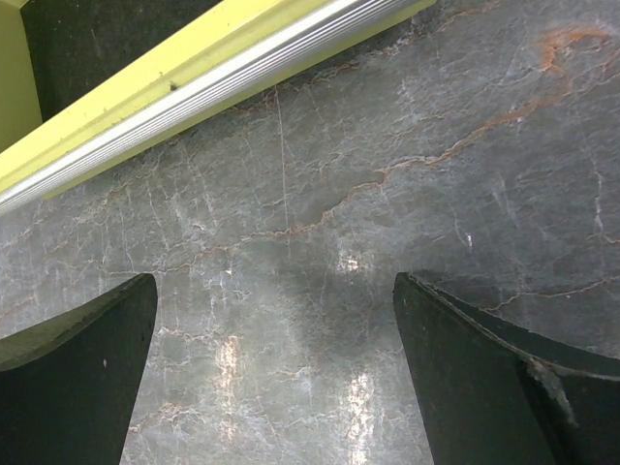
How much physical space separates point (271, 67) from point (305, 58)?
10 millimetres

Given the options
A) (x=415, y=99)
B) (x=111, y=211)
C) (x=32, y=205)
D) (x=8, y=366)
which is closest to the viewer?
(x=8, y=366)

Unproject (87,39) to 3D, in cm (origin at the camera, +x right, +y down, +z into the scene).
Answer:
(-12.7, -11.0, 22.9)

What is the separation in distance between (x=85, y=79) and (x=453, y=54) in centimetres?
19.8

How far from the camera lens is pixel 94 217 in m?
0.248

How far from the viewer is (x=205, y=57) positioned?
0.121 metres

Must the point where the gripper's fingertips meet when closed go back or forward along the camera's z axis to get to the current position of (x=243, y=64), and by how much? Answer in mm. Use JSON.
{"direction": "back", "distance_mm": 29}

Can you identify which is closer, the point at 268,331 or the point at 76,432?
the point at 76,432

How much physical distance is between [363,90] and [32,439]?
0.152 metres

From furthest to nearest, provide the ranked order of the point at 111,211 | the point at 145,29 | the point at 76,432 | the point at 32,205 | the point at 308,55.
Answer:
the point at 32,205 > the point at 111,211 > the point at 145,29 > the point at 308,55 > the point at 76,432

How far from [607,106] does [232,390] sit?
177mm

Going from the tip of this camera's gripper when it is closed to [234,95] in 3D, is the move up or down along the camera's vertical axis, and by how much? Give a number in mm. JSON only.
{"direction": "up", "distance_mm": 62}

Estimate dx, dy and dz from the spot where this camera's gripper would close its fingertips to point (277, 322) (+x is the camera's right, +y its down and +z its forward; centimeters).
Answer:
(-0.2, 2.2, 3.3)

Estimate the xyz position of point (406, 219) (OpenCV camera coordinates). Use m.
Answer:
(0.035, -0.005, 0.157)

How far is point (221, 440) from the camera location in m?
0.194

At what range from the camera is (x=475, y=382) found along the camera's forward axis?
9.1 centimetres

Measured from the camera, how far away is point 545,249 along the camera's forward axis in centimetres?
13.6

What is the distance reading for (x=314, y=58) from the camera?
0.133 metres

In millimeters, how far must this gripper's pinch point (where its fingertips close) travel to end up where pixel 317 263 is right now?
29

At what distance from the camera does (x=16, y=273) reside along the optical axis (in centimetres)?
29.1

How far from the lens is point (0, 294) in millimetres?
301

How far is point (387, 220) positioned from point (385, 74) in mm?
56

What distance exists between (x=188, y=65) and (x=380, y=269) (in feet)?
0.320

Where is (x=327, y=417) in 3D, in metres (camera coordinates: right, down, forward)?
(0.007, 0.074, 0.169)

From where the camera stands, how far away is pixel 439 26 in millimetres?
154

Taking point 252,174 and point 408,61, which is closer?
point 408,61

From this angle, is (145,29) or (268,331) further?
(145,29)
